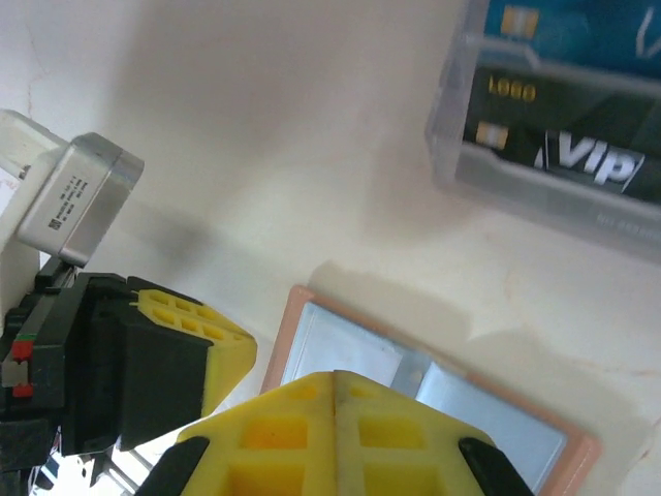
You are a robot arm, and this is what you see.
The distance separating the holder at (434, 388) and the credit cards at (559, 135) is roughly 4.8 inches.
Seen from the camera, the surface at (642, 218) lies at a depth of 5.6 inches.
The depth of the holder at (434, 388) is 7.6 inches.
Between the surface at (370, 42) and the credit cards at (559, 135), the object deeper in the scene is the surface at (370, 42).
